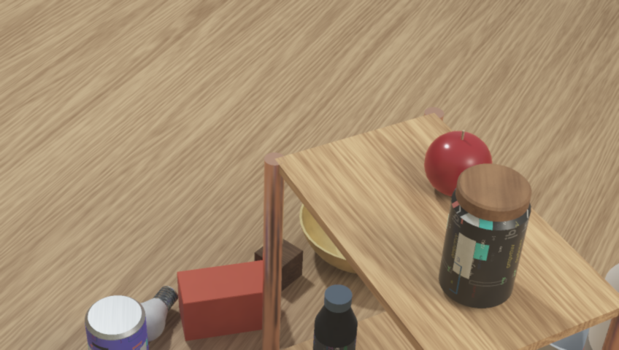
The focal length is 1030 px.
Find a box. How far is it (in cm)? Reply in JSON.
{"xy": [220, 300], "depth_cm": 123.0}
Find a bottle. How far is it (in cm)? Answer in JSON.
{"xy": [336, 321], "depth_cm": 111.7}
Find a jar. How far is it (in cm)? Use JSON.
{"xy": [485, 235], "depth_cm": 83.5}
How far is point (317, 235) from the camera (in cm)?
139.2
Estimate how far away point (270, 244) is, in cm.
110.9
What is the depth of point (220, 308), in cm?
123.9
